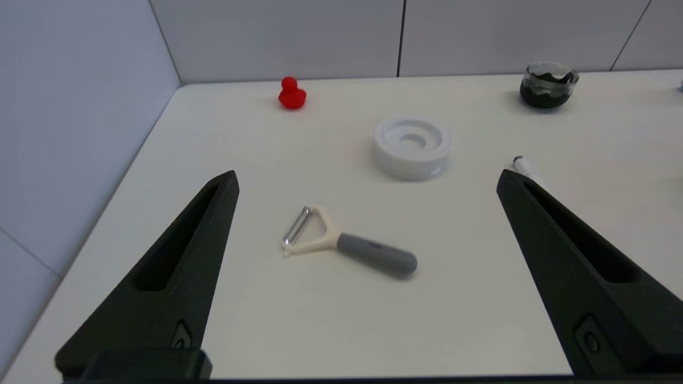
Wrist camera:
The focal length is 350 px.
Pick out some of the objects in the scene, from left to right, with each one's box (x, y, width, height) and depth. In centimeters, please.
red rubber duck: [279, 76, 27, 33], 56.0 cm
gray handled peeler: [283, 206, 134, 68], 34.8 cm
white round container: [374, 116, 77, 65], 47.1 cm
white marker: [513, 156, 37, 37], 45.0 cm
small glass bowl: [520, 61, 59, 47], 52.9 cm

